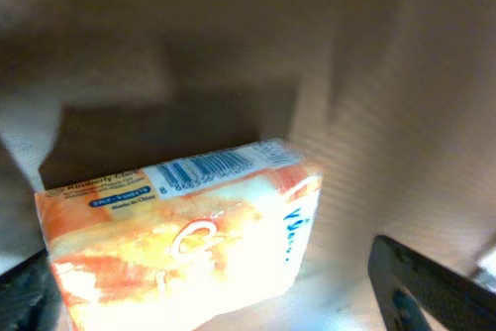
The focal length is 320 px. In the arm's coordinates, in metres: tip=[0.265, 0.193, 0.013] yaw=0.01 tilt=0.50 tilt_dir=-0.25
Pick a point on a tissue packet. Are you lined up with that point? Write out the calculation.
Tissue packet: at (177, 235)
Spot straight below the gripper: (208, 269)
Offset right in the picture ≈ -0.010 m
Offset up in the picture ≈ 0.022 m
Picture right, in the arm's axes = (cos(yaw), sin(yaw)) = (cos(0.01), sin(0.01)) = (1.000, 0.010)
Picture up, in the arm's axes = (-sin(yaw), cos(yaw)) = (-0.010, 1.000)
Move = offset right * picture right + offset up * picture up = -0.010 * (1.000, 0.010) + 0.022 * (-0.010, 1.000) = (-0.010, 0.022) m
Goal = tip + move = (0.265, 0.193) + (-0.010, 0.022) = (0.255, 0.215) m
Length of the move = sqrt((-0.010)^2 + 0.022^2) = 0.024 m
Lined up (within 0.02 m)? 0.024 >= 0.02, so no
